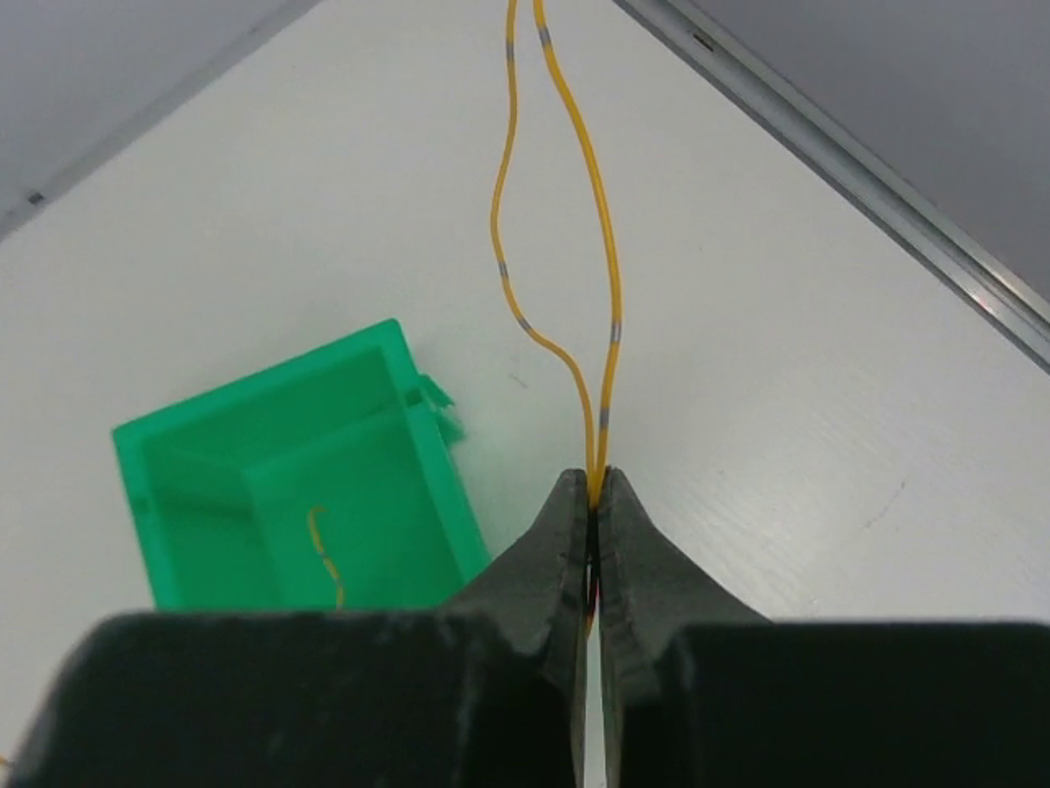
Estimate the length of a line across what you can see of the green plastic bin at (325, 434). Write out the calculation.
True size ≈ 12.2 cm
Opposite edges: (138, 533), (448, 453)
Size in pixels = √((448 − 138)² + (533 − 453)²) = 320 px
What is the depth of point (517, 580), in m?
0.087
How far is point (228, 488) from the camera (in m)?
0.324
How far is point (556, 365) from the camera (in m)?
0.364
